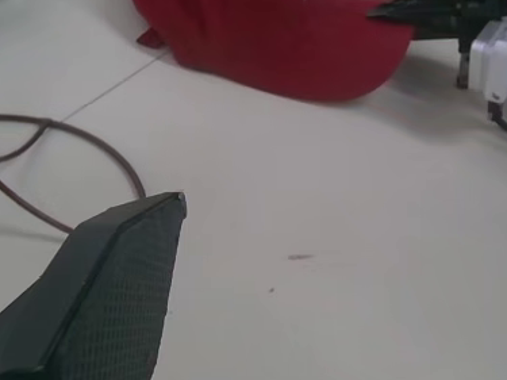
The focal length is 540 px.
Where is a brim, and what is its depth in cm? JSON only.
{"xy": [344, 54], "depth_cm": 40.1}
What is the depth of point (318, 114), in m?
0.37
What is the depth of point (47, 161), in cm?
27.8
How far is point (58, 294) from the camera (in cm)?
6.4
